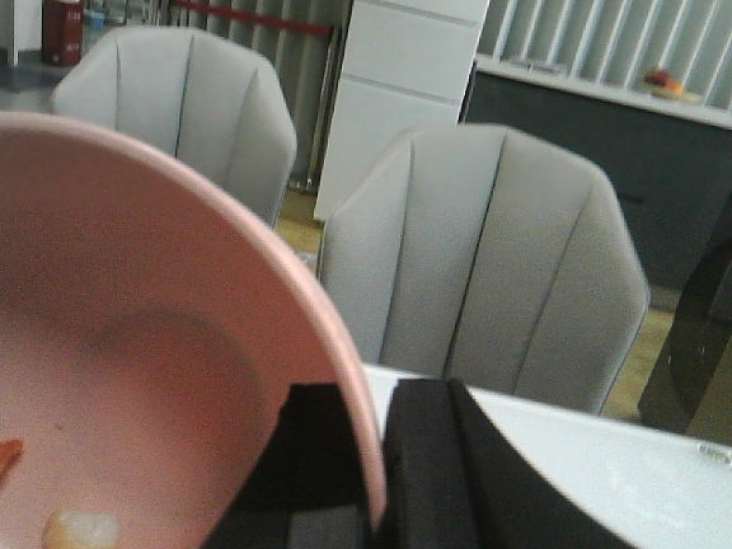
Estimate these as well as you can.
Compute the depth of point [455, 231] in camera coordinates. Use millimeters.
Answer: Roughly 1008 millimetres from the viewpoint.
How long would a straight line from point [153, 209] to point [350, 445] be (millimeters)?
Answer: Straight line: 68 millimetres.
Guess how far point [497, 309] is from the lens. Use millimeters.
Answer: Somewhere near 1008 millimetres.
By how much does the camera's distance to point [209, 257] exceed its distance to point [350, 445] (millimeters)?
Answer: Point [209, 257] is 43 millimetres farther back.
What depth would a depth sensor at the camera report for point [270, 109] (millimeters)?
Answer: 1344 millimetres from the camera.
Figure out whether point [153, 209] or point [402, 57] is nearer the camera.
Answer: Point [153, 209], I think.
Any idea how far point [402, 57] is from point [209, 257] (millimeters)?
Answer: I'd say 2827 millimetres.
